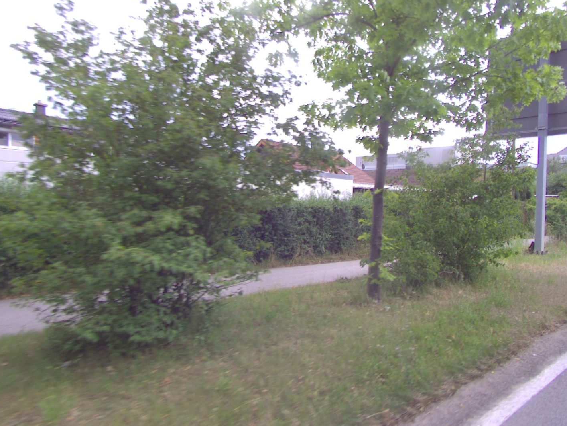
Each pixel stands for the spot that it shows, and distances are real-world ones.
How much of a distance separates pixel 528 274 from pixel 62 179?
8.42 metres

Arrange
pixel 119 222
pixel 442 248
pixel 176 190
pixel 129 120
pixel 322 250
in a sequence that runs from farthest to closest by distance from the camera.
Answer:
pixel 322 250
pixel 442 248
pixel 176 190
pixel 129 120
pixel 119 222

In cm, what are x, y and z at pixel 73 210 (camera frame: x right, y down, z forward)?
(-183, -2, 349)

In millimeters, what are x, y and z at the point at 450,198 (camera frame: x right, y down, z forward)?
(3230, -271, 7663)

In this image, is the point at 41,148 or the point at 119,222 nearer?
the point at 119,222

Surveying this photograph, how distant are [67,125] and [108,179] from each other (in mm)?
654

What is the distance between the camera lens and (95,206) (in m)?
3.63

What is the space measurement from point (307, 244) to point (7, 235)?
919cm

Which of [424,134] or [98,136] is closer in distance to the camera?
[98,136]

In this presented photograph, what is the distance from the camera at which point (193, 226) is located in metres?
4.07

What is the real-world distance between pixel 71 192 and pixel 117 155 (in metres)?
1.20

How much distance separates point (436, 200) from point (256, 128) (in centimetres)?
506

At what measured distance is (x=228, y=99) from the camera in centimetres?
322

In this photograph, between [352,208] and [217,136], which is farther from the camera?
[352,208]

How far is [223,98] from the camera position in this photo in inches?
125

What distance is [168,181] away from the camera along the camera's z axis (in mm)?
3345

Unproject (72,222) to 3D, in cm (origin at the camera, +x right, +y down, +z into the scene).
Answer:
(-172, 7, 327)

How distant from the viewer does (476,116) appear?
5683 millimetres

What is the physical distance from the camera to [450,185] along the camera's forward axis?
7.86m

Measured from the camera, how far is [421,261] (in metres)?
6.45

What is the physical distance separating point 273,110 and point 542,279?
6.38 m

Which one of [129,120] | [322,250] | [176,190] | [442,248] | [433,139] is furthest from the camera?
[322,250]

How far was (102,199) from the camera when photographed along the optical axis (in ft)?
11.3
